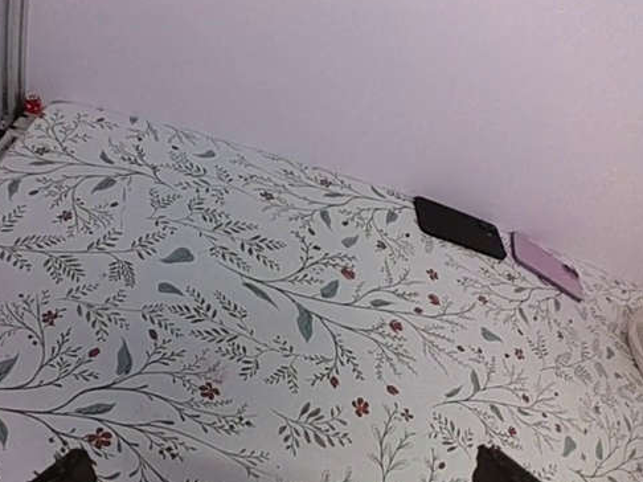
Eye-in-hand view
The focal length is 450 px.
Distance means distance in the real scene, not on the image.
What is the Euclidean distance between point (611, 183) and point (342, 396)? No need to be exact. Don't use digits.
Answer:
five hundred forty-nine millimetres
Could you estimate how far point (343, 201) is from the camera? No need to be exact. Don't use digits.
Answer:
five hundred fifty-three millimetres
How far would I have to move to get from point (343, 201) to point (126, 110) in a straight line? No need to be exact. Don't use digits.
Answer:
two hundred ninety-six millimetres
